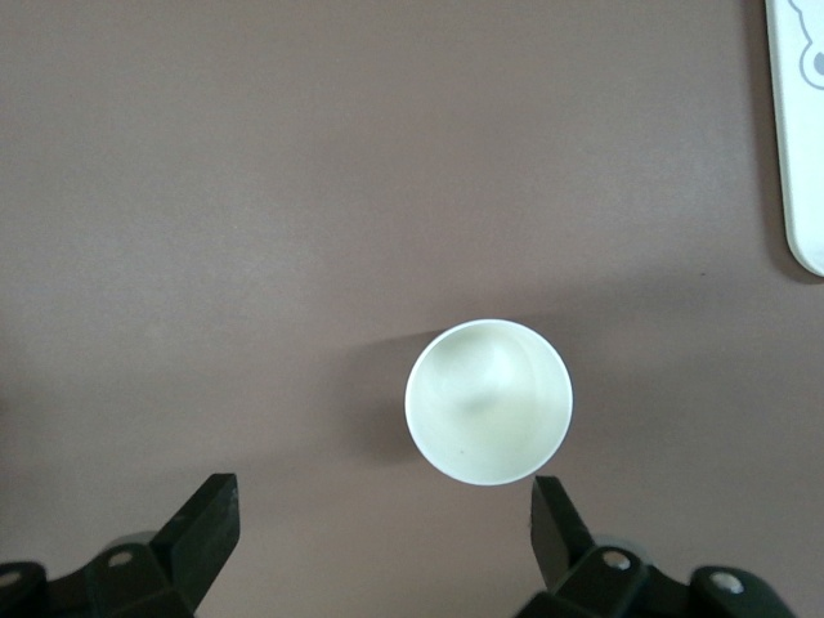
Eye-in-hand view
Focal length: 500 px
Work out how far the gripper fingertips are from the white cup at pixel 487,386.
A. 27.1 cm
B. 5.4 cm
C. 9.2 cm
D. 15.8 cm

D. 15.8 cm

